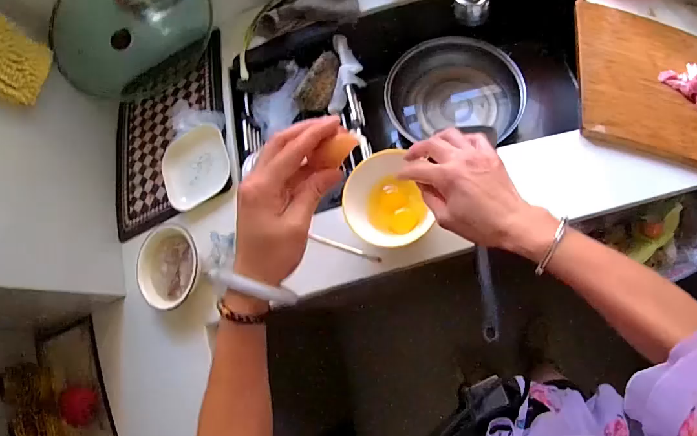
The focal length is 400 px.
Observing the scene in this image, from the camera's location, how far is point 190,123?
689mm

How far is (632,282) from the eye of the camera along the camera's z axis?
26.7 centimetres

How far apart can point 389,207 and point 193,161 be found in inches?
15.37

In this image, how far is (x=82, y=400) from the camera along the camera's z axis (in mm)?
691

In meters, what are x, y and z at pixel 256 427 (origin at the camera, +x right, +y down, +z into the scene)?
(-0.085, 0.178, 0.307)

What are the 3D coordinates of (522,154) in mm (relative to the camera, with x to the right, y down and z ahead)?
(248, -99, 536)

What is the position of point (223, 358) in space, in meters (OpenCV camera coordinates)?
(-0.111, 0.117, 0.317)

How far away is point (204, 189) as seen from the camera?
0.70m

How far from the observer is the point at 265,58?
0.77 meters

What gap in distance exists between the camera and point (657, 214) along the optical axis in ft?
1.80

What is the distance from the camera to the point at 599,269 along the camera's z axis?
28.2cm

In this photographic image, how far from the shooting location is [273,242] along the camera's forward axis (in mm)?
313

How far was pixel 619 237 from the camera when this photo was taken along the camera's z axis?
570 mm

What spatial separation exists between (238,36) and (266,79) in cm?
13.7
